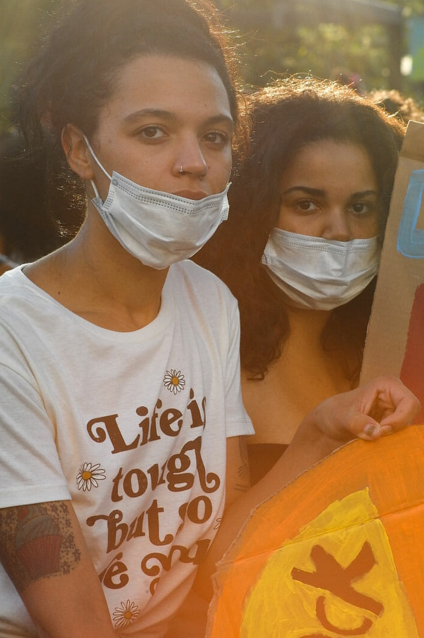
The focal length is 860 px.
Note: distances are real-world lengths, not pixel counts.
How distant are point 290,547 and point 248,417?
0.62 meters

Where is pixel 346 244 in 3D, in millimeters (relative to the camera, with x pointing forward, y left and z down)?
(2397, -376, -209)

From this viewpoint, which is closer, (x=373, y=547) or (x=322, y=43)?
(x=373, y=547)

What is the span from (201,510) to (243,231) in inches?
33.1

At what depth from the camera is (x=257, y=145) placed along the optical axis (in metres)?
2.47

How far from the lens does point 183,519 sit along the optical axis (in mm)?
1950

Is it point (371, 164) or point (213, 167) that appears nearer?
point (213, 167)

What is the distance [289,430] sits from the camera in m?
2.51

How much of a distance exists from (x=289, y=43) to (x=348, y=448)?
35.0 feet

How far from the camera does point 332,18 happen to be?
8.54 meters

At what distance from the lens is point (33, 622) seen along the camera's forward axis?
170 cm

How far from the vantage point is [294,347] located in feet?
8.59

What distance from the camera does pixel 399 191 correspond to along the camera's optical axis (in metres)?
2.19

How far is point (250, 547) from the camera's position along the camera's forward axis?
62.6 inches

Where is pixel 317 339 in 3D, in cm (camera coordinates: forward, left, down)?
(267, -33, 6)

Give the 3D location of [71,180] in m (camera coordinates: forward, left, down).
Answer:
(2.07, 0.34, -0.33)

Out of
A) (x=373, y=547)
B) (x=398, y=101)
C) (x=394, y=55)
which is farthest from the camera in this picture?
(x=394, y=55)

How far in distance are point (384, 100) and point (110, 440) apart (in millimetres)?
2190

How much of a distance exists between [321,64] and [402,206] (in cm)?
1380

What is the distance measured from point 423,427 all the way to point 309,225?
0.89m

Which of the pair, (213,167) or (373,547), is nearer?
(373,547)

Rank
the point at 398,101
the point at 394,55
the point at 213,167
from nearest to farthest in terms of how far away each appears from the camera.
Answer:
the point at 213,167
the point at 398,101
the point at 394,55

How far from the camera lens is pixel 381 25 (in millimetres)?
9489
